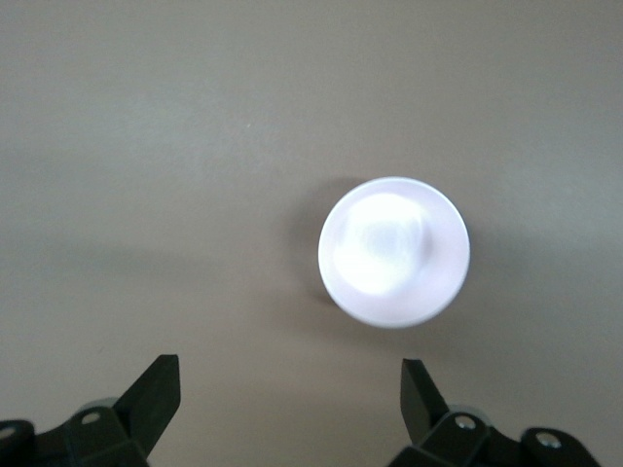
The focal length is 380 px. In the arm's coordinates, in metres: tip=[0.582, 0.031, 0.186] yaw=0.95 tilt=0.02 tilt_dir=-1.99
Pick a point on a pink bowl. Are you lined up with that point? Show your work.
Pink bowl: pixel (393, 251)
Where the gripper would land: (307, 287)
Error right in the image: about 0.076 m
Error up in the image: about 0.033 m
Image right, in the arm's axes = (cos(yaw), sin(yaw)) = (cos(0.95), sin(0.95)) = (0.582, 0.813)
Image up, in the arm's axes = (-sin(yaw), cos(yaw)) = (-0.813, 0.582)
Move = error right * image right + error up * image up = 0.076 * (0.582, 0.813) + 0.033 * (-0.813, 0.582) = (0.017, 0.081) m
Target = tip + move = (0.582, 0.031) + (0.017, 0.081) = (0.599, 0.112) m
Distance to move = sqrt(0.017^2 + 0.081^2) = 0.083 m
Lined up (within 0.02 m)? 0.083 >= 0.02, so no
